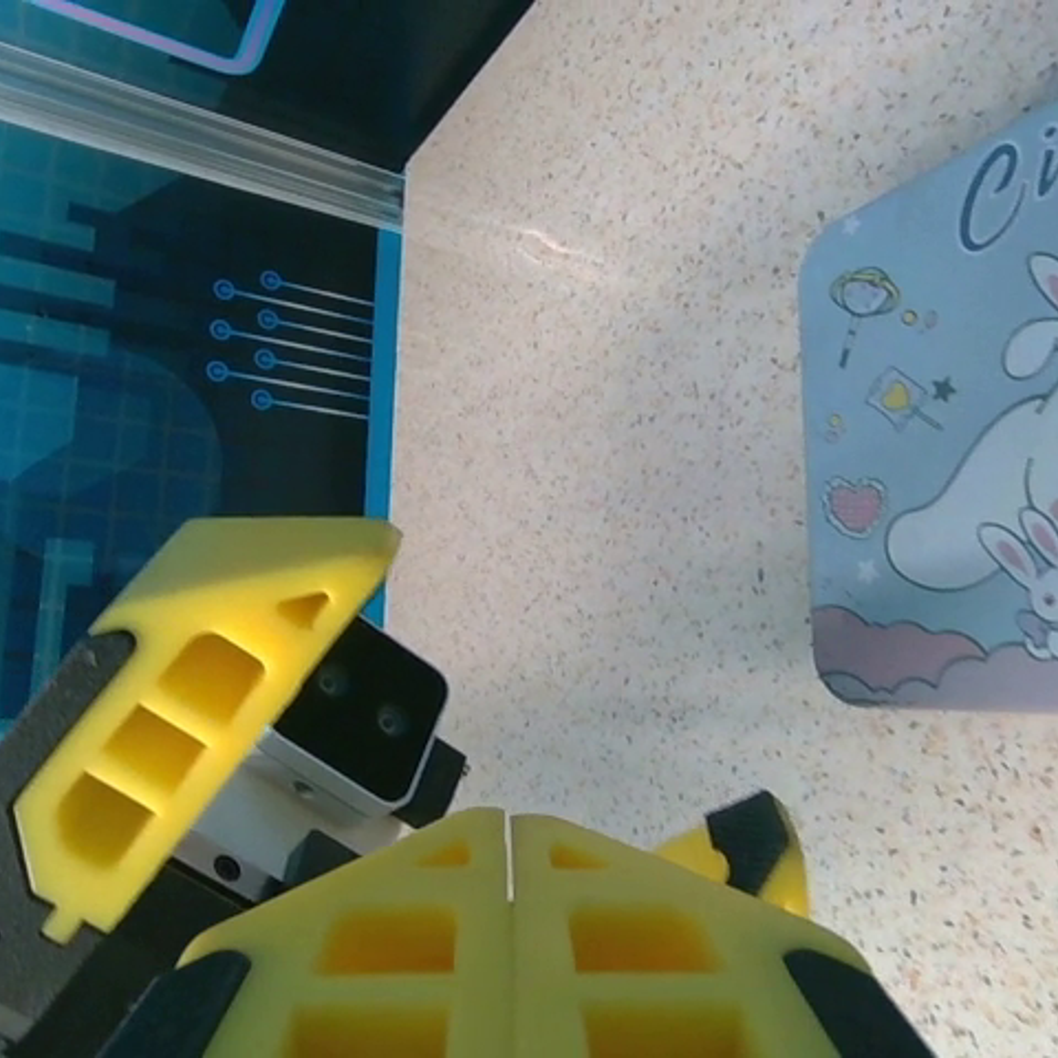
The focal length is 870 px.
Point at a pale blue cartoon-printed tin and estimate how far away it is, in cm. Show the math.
Location: (1006, 314)
Edge pixels: (1001, 137), (1001, 708)
Size in the image = 708 − 137 = 571 px
True size ≈ 12.6 cm
Depth = focal length × true size / size in the image = 870 × 12.6 / 571 = 19.2 cm
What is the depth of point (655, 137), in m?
0.43
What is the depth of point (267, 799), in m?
0.20
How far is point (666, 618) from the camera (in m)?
0.39
